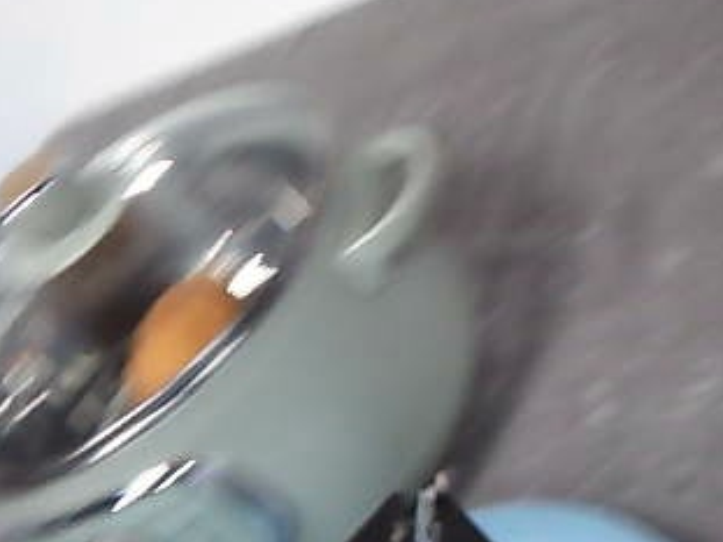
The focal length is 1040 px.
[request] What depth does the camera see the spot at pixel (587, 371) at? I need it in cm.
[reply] 45.9
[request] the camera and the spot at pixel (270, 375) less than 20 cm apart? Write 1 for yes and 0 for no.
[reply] 0
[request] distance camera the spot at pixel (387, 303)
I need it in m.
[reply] 0.424
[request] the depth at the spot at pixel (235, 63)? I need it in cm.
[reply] 96.4
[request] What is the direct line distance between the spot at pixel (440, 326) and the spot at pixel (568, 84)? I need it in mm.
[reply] 234
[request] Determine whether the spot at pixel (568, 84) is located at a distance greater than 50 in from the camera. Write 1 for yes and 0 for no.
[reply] 0
